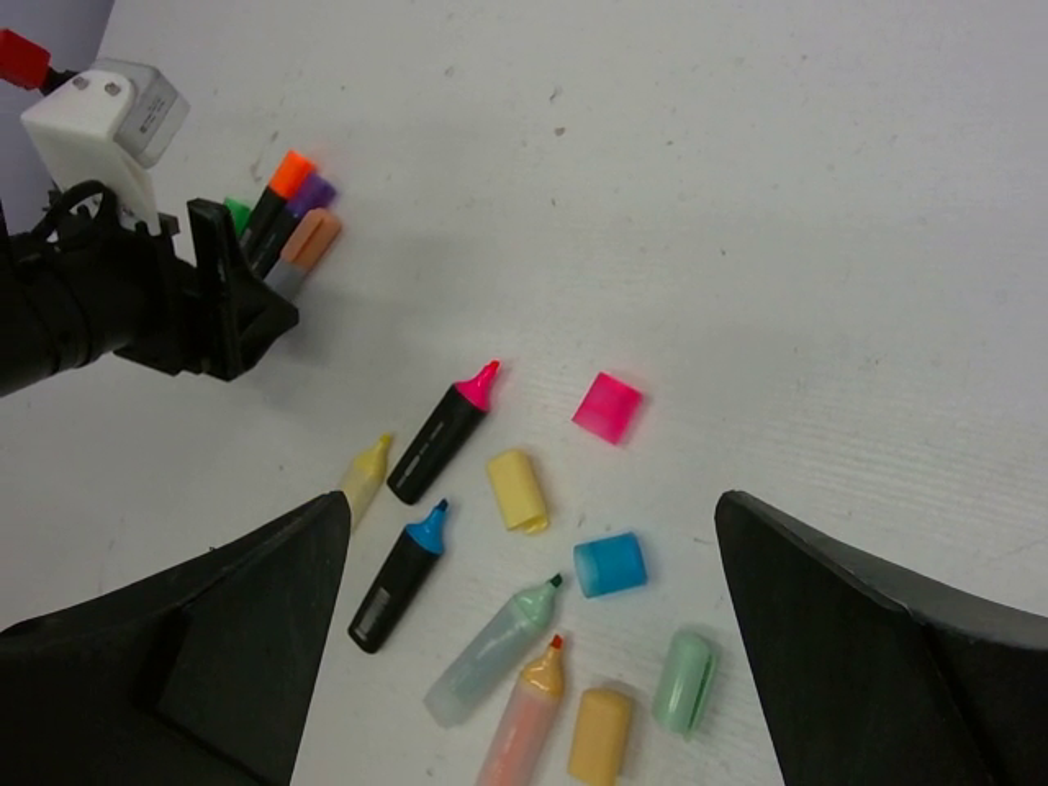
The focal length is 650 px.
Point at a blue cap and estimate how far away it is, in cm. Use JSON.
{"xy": [609, 564], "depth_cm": 31.2}
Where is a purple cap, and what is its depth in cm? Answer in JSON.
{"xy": [318, 192], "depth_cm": 45.4}
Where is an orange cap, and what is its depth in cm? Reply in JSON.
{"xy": [297, 167], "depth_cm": 46.8}
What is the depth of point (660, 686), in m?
0.289
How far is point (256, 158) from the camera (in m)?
0.513
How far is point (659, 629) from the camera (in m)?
0.308
